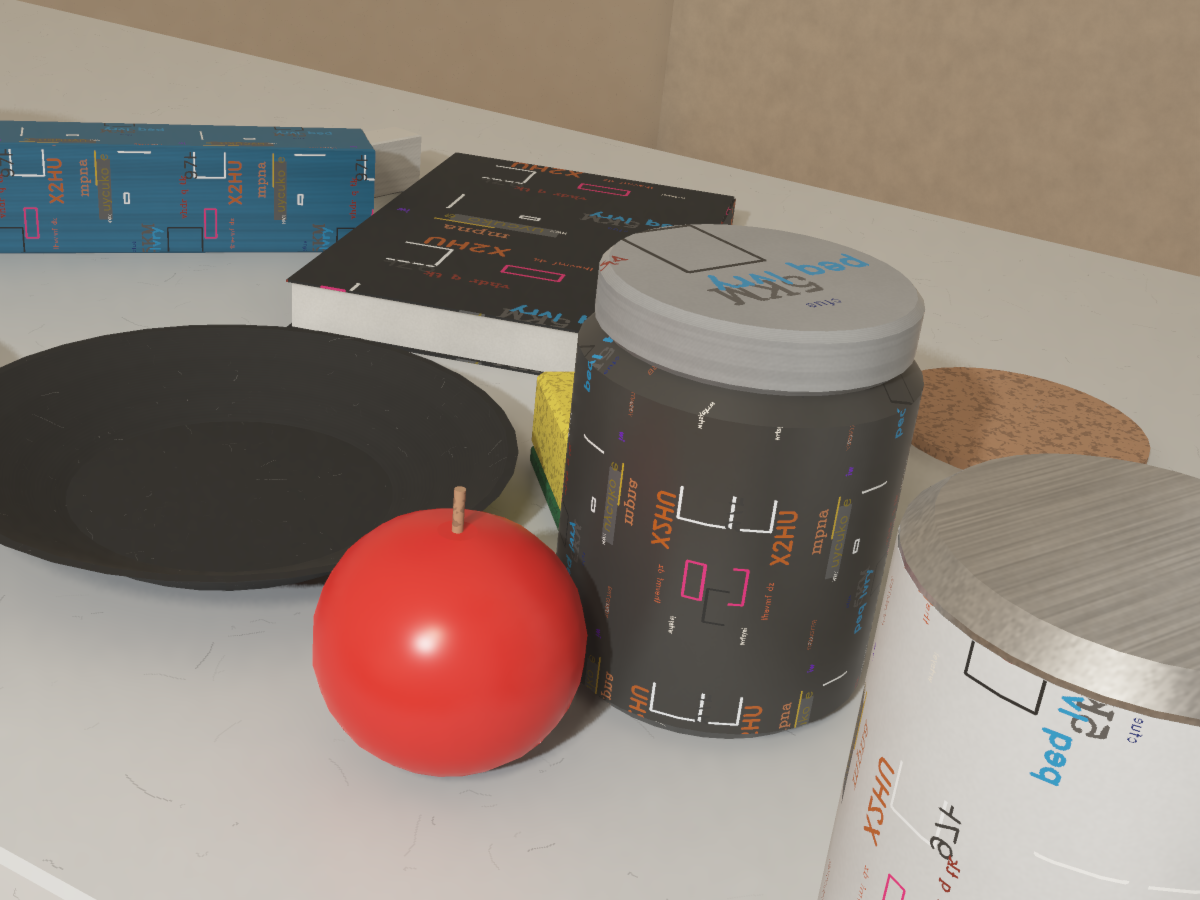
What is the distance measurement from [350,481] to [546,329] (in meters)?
0.119

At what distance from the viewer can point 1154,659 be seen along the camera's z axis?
17.0cm

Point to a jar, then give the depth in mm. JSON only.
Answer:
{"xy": [736, 472], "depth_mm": 311}

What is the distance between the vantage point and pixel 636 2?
3.976 metres

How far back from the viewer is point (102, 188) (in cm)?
59.2

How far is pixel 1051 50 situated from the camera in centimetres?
332.5

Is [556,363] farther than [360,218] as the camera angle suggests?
No

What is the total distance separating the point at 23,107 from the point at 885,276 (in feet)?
2.012

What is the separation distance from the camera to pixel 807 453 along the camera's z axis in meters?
0.310

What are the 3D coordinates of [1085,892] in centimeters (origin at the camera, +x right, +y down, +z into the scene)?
(6.0, 5.5, 18.0)

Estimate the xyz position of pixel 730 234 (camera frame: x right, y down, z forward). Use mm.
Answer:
(32, -53, 358)

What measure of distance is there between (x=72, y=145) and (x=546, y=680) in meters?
0.381

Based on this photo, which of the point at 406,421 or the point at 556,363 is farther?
the point at 556,363

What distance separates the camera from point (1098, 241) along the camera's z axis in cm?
335.9

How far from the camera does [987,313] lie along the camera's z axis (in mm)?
648

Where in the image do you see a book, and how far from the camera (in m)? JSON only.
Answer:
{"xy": [487, 261], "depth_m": 0.582}

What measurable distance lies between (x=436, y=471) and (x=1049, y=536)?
10.42 inches

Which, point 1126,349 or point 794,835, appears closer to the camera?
point 794,835

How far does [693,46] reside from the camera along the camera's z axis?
4069 millimetres
